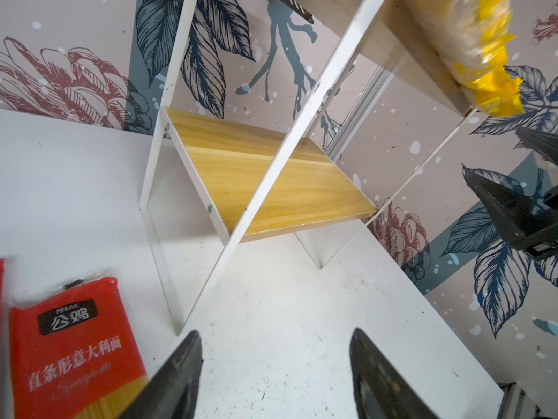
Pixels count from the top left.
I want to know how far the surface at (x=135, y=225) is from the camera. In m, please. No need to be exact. 0.34 metres
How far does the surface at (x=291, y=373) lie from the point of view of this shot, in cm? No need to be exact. 31 centimetres
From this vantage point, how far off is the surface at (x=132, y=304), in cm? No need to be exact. 27 centimetres
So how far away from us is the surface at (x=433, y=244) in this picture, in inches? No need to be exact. 25 inches
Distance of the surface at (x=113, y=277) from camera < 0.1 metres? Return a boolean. False
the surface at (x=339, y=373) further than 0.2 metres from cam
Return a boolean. True
